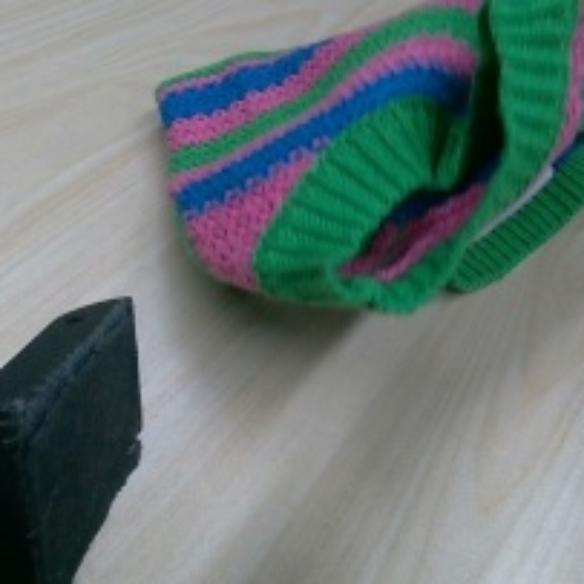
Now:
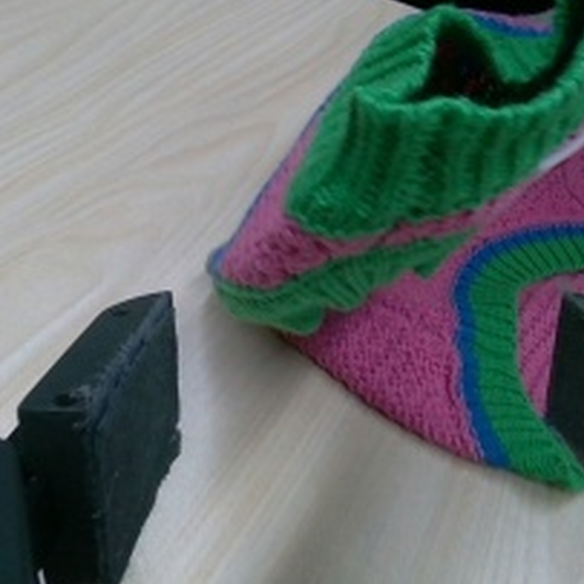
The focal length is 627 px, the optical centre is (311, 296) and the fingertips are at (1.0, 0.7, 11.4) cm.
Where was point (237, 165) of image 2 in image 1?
[280, 42]
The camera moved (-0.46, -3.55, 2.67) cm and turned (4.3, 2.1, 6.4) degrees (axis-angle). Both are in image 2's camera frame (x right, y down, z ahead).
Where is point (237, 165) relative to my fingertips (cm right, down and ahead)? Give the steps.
Match in image 1: (280, 42)
Lens distortion: small
With the camera's turn undone = (280, 42) rotated by (-4.3, -2.1, -6.4) degrees = (233, 101)
Disparity in y = 101 − 165 = -64 px
Pixels from centre = 101 − 296 = -195 px
Depth = (focal length × move down − pixels from centre × move ahead) / disparity = (627 × (-3.55) − (-195) × 2.67) / (-64) = (-2225.85 − (-520.65)) / (-64) = -1705.2 / (-64) = 26.6 cm
Right of the camera = (x − centre x) × depth / focal length = (237 − 311) × 26.6 / 627 = -3.1 cm
Down from the camera = (y − centre y) × depth / focal length = (165 − 296) × 26.6 / 627 = -5.6 cm
From the fingertips = (right, down, depth) − fingertips = (-3.1, -5.6, 26.6) − (1.0, 0.7, 11.4) = (-4.1, -6.3, 15.2) cm
Between the fingers? no
